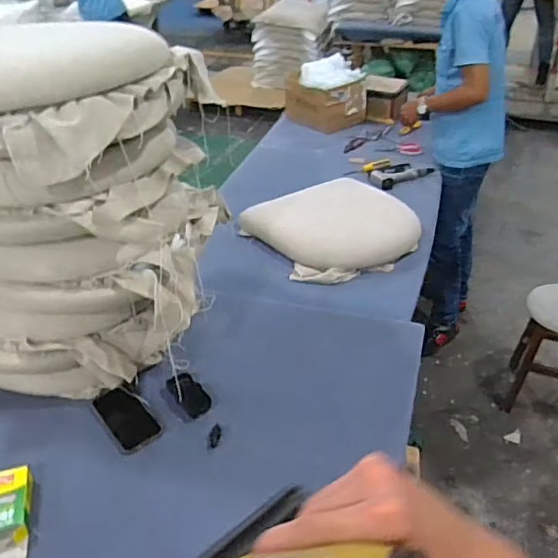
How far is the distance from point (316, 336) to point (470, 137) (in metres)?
1.19

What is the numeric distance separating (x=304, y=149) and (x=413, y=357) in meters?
1.21

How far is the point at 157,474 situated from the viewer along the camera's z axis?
3.198 feet

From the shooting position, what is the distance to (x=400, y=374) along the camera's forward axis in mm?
1121

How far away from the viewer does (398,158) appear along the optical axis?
2.17m

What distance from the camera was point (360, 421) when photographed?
102.5 centimetres

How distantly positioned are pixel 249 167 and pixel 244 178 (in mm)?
93

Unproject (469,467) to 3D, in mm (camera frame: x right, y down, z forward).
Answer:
(656, 648, 1852)

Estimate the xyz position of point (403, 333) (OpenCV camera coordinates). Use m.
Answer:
(0.281, 0.123, 1.224)

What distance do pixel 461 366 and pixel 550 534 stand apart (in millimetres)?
763

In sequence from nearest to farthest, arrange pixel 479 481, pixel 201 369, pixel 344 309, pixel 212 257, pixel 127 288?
pixel 127 288, pixel 201 369, pixel 344 309, pixel 212 257, pixel 479 481

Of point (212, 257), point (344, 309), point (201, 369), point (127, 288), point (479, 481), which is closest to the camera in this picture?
point (127, 288)

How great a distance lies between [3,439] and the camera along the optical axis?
105.0cm

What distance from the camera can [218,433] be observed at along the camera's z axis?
1029mm

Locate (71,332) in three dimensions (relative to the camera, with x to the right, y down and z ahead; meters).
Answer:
(-0.385, 0.099, 1.040)

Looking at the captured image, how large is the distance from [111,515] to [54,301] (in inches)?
14.92

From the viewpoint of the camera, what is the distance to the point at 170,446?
1.02m

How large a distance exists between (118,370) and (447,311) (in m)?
1.62

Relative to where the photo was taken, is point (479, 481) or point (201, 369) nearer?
point (201, 369)

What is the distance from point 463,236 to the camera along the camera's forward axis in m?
2.18

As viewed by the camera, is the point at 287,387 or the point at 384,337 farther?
the point at 384,337

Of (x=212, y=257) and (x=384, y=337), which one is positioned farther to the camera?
(x=212, y=257)

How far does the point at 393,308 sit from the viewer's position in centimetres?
130.5
